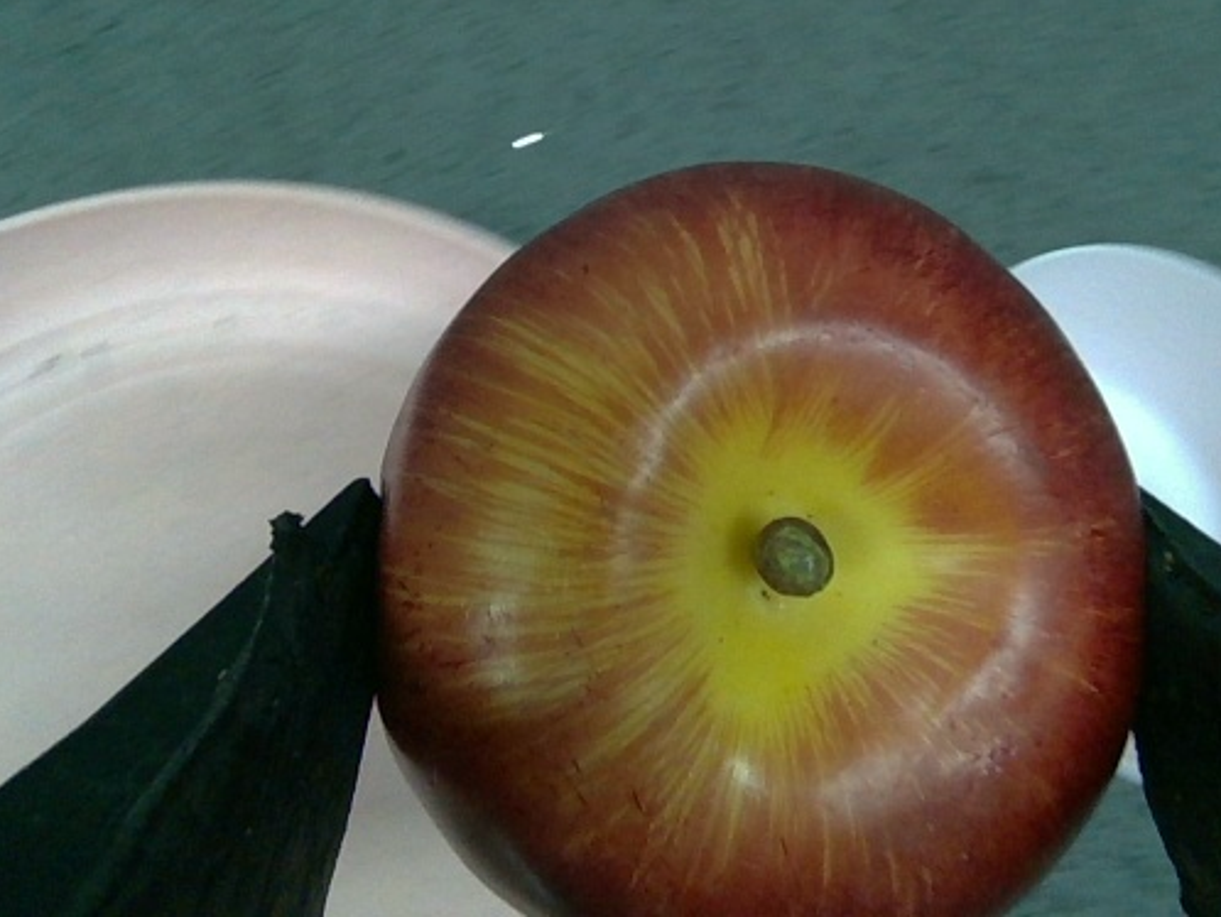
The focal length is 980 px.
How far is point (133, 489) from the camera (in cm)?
19.8
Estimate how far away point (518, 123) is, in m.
0.26
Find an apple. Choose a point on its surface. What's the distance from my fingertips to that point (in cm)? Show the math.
Where the fingertips would meet: at (745, 521), depth ~ 10.2 cm
Apple: at (763, 525), depth ~ 8.2 cm
Ahead = object depth - fingertip depth = 8.2 - 10.2 = -2.0 cm
Right of the fingertips ~ 0.0 cm
Down from the fingertips ~ -0.3 cm
Total distance = sqrt(ahead**2 + right**2 + down**2) = sqrt((-2.0)**2 + 0.0**2 + (-0.3)**2) = 2.0 cm
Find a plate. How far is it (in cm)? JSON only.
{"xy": [111, 378], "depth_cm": 20.2}
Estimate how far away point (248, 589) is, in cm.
8.1
